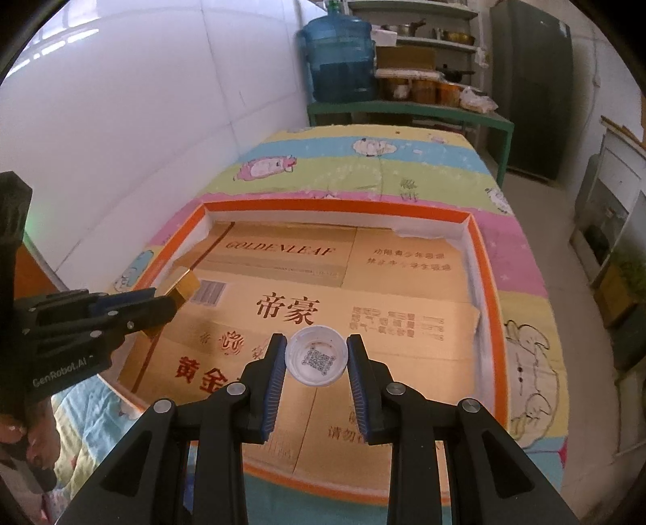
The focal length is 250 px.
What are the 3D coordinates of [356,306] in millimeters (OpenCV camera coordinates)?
(27, 22, 181)

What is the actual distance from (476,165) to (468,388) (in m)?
0.386

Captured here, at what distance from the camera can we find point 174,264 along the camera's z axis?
23.7cm

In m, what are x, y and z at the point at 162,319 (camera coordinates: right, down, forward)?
(-0.105, 0.029, 0.142)

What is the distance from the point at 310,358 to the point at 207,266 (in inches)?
6.44

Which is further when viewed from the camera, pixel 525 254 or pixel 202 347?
pixel 525 254

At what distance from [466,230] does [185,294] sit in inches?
9.68

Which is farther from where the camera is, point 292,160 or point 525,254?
point 292,160

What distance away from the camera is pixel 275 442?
126 mm

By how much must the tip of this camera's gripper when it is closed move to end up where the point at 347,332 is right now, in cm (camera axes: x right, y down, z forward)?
(1.8, 0.2, 3.8)

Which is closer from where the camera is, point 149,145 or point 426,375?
point 426,375

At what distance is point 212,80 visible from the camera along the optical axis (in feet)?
1.149

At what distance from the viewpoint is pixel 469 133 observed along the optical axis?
4.730 ft

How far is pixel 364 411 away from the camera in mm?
68

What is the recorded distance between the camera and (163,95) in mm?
265

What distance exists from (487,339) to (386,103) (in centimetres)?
89.5

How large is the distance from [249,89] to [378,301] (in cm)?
60.2

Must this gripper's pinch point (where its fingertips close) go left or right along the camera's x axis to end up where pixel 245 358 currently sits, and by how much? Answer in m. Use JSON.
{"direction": "left", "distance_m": 0.054}

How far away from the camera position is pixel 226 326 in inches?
7.20

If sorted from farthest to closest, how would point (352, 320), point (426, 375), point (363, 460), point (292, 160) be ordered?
point (292, 160) → point (352, 320) → point (426, 375) → point (363, 460)

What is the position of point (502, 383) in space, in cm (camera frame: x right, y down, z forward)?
(10.4, 6.1, 10.4)

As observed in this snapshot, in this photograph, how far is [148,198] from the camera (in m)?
0.302

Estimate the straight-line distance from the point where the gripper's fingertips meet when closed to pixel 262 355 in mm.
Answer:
57

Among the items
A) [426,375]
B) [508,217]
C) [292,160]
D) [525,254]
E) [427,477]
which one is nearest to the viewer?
[427,477]

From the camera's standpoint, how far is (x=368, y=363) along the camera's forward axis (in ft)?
0.298

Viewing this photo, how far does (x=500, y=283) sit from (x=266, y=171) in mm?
376

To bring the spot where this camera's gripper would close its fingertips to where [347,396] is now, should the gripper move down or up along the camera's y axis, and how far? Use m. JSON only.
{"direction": "down", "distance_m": 0.038}
